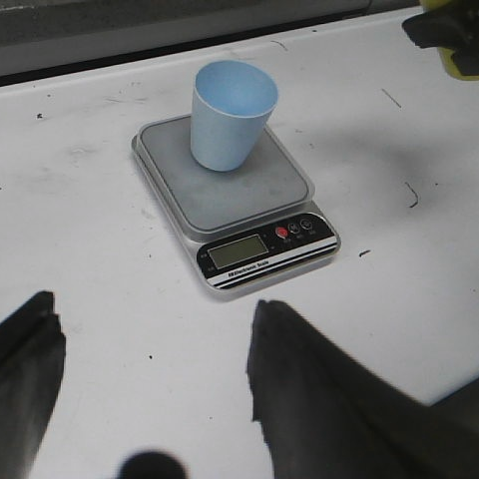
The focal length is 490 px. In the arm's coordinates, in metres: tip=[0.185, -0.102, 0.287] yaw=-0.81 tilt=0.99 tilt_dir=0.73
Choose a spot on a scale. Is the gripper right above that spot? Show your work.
Scale: at (266, 244)
Spot straight below the gripper: below the picture
Offset right in the picture ≈ 0.116 m
Offset up in the picture ≈ 0.209 m
Picture right, in the arm's axes = (cos(yaw), sin(yaw)) = (cos(-0.81), sin(-0.81)) = (0.689, -0.724)
Picture up, in the arm's axes = (-sin(yaw), cos(yaw)) = (0.724, 0.689)
Move = offset right × picture right + offset up × picture up = 0.116 × (0.689, -0.724) + 0.209 × (0.724, 0.689) = (0.231, 0.060) m
New position = tip + move = (0.185, -0.102) + (0.231, 0.060) = (0.416, -0.042) m
Distance to move = √(0.231² + 0.060²) = 0.239 m
Lined up (within 0.02 m)? 0.239 ≥ 0.02, so no
